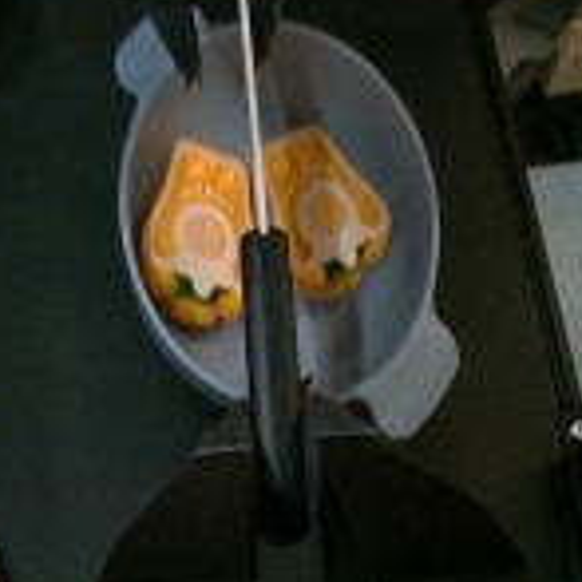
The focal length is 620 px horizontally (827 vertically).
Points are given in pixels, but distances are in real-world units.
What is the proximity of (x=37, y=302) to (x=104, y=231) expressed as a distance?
35 millimetres

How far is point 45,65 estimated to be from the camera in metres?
0.270

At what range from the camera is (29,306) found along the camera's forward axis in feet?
0.796

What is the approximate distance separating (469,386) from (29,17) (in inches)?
9.15

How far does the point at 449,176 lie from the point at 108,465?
0.623ft

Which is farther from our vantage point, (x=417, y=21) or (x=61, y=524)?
(x=417, y=21)

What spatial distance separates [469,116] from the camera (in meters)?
0.321

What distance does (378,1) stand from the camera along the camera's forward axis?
1.075 feet

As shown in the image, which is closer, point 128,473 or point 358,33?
point 128,473

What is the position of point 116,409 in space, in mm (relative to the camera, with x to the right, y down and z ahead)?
(-68, 35, 240)

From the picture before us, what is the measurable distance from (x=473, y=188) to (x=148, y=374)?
172mm

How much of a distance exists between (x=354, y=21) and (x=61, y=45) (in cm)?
14.3

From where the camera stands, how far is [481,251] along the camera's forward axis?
0.302 meters

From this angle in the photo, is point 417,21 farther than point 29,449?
Yes

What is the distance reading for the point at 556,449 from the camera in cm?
28.4

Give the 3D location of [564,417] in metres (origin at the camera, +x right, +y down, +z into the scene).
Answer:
(0.124, 0.043, 0.284)

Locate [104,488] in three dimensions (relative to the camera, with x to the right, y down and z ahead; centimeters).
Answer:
(-7.1, 5.7, 23.1)

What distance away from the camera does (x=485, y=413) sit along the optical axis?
0.281 m

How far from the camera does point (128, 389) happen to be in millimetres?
243

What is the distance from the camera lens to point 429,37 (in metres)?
0.328

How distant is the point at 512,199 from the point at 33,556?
0.818ft
